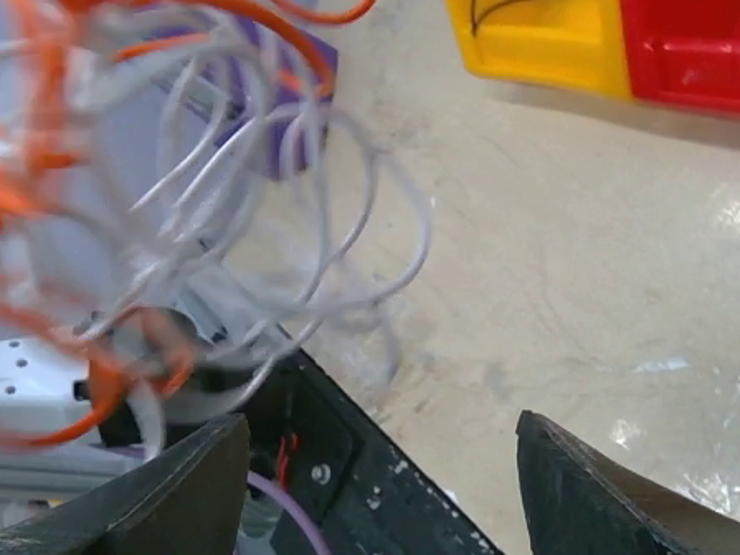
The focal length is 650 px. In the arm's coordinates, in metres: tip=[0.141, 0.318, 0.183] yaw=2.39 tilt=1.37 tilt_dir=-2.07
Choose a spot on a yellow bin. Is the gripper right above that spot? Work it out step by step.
Yellow bin: at (512, 10)
Spot straight below the gripper: (728, 496)
Gap right in the image ≈ -0.046 m
Gap up in the image ≈ 0.263 m
Image right, in the arm's axes = (cos(yaw), sin(yaw)) = (cos(2.39), sin(2.39)) = (-0.731, 0.683)
Image up, in the arm's axes = (-sin(yaw), cos(yaw)) = (-0.683, -0.731)
Move = gap right × image right + gap up × image up = -0.046 × (-0.731, 0.683) + 0.263 × (-0.683, -0.731) = (-0.146, -0.224) m
Target = tip + move = (0.141, 0.318) + (-0.146, -0.224) = (-0.005, 0.094) m
Distance to move = √((-0.146)² + (-0.224)²) = 0.267 m
Lined up (within 0.02 m)? 0.267 ≥ 0.02, so no
